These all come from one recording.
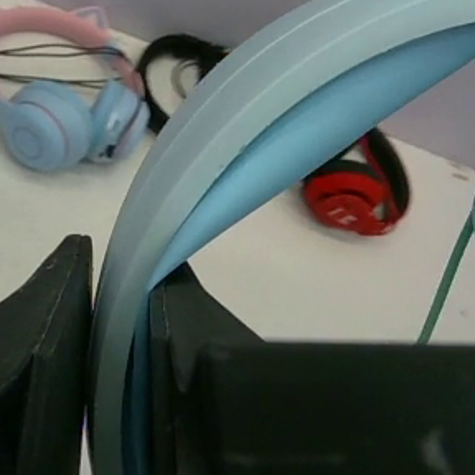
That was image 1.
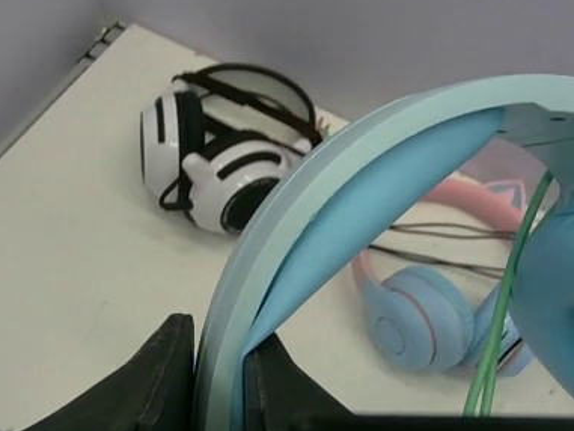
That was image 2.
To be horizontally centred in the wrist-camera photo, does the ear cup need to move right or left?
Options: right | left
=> left
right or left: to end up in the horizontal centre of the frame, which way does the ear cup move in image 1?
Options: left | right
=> right
